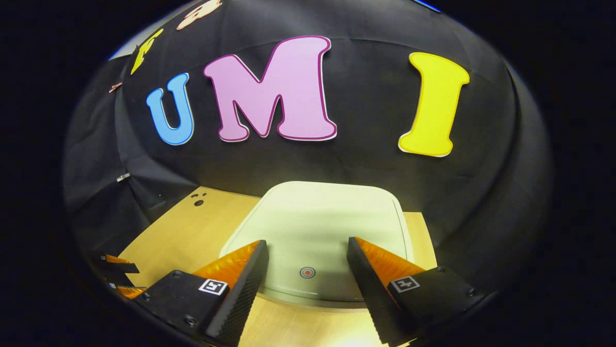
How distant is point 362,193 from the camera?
0.813 ft

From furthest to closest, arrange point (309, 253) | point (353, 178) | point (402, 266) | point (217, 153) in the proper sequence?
1. point (217, 153)
2. point (353, 178)
3. point (309, 253)
4. point (402, 266)

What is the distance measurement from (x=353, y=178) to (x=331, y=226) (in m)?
0.30

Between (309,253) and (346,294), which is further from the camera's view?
(309,253)

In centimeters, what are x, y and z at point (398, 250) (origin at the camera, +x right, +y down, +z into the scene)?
(9.7, 9.2, 14.0)

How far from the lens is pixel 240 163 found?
1.756 ft

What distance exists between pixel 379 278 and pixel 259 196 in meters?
0.67

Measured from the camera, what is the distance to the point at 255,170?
0.54m

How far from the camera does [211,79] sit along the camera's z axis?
1.071 feet

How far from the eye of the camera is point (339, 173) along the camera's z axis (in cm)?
45.8

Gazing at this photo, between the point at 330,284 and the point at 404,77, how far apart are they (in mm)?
402

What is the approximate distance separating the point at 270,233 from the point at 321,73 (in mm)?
342

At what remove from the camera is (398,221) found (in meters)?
0.18

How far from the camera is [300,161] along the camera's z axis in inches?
18.26

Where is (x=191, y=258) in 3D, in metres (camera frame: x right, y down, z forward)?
(-0.383, 0.316, 0.372)

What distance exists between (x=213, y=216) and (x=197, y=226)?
0.289 feet

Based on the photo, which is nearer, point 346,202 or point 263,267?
point 263,267

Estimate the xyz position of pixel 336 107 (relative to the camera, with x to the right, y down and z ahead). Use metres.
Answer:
(0.061, -0.162, 0.332)

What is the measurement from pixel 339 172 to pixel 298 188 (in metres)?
0.21

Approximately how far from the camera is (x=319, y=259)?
14.4 cm

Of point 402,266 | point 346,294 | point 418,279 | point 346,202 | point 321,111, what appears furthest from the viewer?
point 321,111

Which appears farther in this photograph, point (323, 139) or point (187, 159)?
point (187, 159)

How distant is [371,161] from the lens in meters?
0.40
